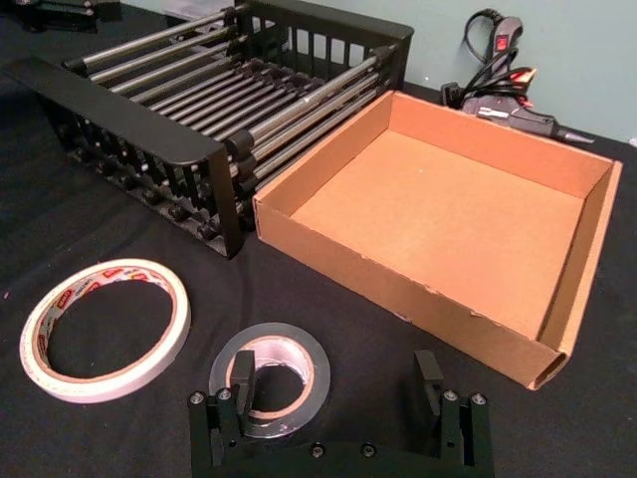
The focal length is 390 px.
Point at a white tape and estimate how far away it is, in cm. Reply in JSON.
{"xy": [117, 383], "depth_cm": 20.2}
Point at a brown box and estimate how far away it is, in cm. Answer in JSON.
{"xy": [459, 219], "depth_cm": 30.8}
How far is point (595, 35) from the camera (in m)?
0.35
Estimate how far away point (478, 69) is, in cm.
42.7
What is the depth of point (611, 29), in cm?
34.1
